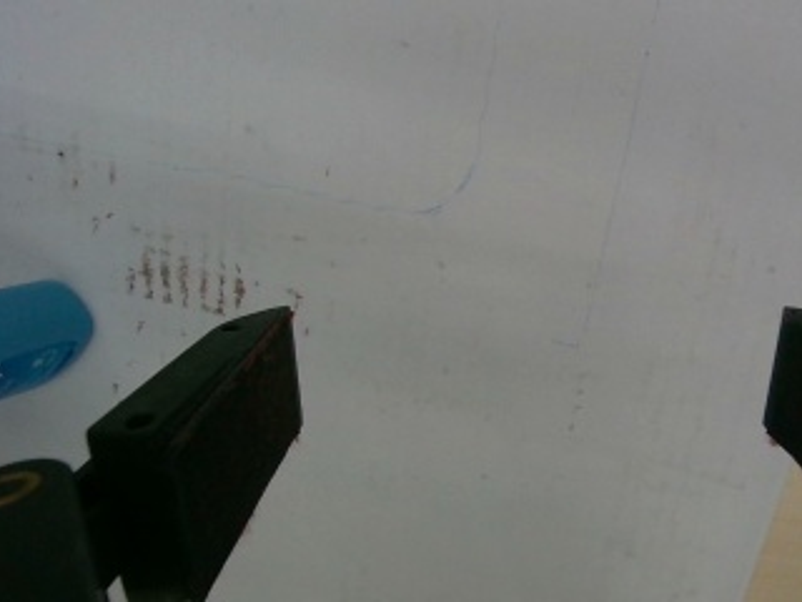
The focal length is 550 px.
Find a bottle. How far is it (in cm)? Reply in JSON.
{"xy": [6, 339], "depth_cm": 28.1}
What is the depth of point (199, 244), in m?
0.306
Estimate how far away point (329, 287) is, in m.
0.302
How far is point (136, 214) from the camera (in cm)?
30.7
